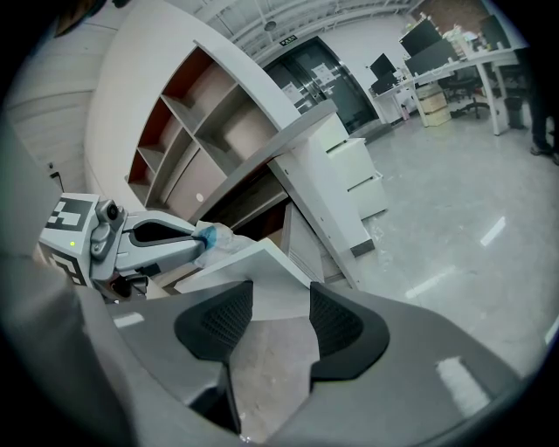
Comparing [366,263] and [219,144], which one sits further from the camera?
[366,263]

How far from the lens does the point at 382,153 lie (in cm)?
149.2

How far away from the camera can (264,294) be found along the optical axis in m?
0.115

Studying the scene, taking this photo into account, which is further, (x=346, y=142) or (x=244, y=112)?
(x=346, y=142)

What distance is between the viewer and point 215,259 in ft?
0.527

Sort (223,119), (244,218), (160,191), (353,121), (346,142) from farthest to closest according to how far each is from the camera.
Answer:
(353,121) > (346,142) > (160,191) > (223,119) > (244,218)

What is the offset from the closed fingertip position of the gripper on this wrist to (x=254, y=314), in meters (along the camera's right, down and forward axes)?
(-0.028, 0.076, 0.046)

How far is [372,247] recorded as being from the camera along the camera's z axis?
667mm

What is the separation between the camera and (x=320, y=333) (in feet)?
0.284

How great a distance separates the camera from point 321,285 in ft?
0.322

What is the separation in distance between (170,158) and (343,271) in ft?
2.549

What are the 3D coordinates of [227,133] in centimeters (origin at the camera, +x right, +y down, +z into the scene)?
(-22.7, -36.9, 48.2)

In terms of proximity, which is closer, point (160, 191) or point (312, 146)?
point (312, 146)

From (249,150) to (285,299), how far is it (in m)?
0.560

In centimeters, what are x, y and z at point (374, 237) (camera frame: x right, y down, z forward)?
(59.4, 11.4, 72.3)

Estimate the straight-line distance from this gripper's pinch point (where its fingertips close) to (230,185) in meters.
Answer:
0.103

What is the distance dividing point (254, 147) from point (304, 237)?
49.5 centimetres

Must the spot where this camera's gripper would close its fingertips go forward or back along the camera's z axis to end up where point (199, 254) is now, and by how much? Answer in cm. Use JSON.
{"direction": "forward", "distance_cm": 3.1}

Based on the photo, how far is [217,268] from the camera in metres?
0.105

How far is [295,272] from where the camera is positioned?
9.5 cm

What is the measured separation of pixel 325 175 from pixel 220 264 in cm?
54.7

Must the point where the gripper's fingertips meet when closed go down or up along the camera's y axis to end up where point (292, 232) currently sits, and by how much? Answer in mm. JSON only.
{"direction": "up", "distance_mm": 39}

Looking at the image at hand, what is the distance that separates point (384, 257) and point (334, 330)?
0.752 m

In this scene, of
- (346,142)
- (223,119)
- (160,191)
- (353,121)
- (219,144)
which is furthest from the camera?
(353,121)

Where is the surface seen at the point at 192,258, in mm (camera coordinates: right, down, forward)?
(-100, 45, 130)

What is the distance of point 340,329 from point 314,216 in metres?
0.142

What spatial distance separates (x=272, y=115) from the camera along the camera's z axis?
0.337 m
